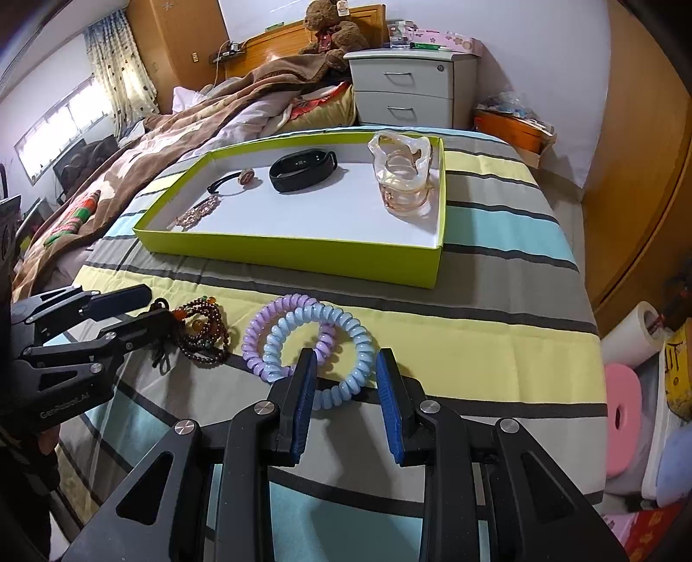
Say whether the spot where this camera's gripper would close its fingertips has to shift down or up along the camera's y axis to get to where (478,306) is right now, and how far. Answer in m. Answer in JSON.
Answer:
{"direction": "up", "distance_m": 0.027}

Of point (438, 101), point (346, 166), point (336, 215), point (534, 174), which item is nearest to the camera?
point (336, 215)

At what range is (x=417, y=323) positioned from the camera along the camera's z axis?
13.9 centimetres

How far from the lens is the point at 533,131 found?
2.303ft

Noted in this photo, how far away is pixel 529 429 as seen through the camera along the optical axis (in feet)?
0.306

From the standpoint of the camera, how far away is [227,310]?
165mm

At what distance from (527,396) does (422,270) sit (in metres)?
0.089

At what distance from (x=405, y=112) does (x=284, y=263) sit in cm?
91.6

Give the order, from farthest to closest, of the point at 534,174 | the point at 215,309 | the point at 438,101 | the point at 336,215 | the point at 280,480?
1. the point at 534,174
2. the point at 438,101
3. the point at 336,215
4. the point at 215,309
5. the point at 280,480

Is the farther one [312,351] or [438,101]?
[438,101]

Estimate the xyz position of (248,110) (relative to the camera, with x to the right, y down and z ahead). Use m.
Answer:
(-0.297, -0.558, 0.651)

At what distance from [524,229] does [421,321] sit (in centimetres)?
11.9

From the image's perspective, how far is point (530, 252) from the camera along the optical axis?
0.506 feet

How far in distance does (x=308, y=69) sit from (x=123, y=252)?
1.063 m

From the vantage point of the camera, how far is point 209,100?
3.373 ft

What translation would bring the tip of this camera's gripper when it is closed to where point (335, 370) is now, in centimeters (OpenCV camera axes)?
(-0.6, 0.4, 0.3)

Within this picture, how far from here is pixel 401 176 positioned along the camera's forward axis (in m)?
0.170

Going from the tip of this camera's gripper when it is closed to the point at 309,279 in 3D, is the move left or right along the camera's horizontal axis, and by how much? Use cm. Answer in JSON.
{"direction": "left", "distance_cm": 2.3}

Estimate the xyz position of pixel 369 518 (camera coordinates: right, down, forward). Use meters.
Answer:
(0.011, 0.102, 0.086)

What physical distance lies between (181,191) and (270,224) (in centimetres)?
15.1

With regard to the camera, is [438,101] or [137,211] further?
[438,101]

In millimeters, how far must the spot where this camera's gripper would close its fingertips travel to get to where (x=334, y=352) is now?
11

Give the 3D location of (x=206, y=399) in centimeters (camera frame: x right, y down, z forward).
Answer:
(-8.0, 6.3, 13.0)

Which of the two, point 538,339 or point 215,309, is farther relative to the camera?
point 215,309

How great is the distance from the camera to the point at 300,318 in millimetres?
143

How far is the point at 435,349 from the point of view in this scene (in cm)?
12.9

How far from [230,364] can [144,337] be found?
0.058 meters
